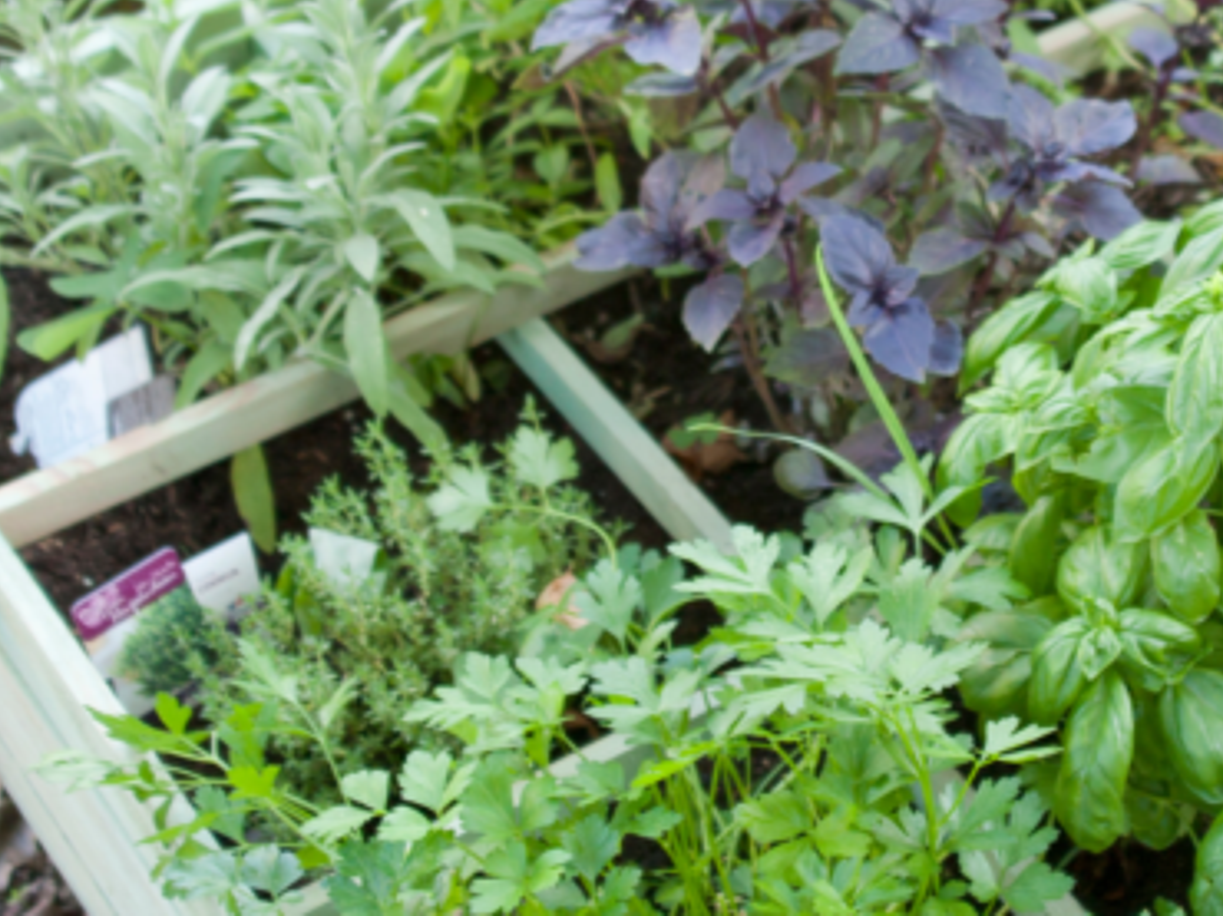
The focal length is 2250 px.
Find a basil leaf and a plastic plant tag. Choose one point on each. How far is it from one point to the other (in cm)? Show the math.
Basil leaf: pixel (1095, 765), depth ≈ 92.5 cm
Plastic plant tag: pixel (84, 401), depth ≈ 126.7 cm
Offset across the image ≈ 56.1 cm
Depth offset = 126.7 − 92.5 = 34.2 cm
Distance = √(offset across the image² + depth offset²) = √(56.1² + 34.2²) = 65.7 cm
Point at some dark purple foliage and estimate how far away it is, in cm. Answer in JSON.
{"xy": [880, 104], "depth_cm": 121.8}
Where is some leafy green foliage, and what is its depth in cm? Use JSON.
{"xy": [418, 596], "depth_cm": 121.5}
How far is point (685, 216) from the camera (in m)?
1.130
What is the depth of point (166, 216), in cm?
123.7
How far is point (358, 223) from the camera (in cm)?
120.4
